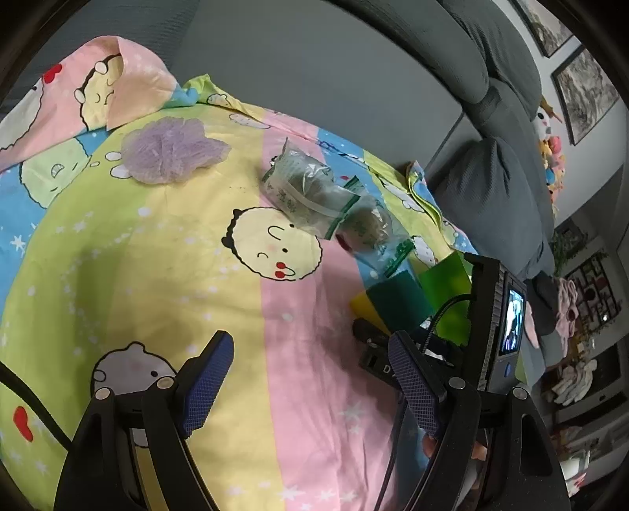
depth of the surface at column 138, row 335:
0.13 metres
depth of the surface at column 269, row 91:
0.41 metres
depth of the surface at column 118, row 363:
0.12 metres
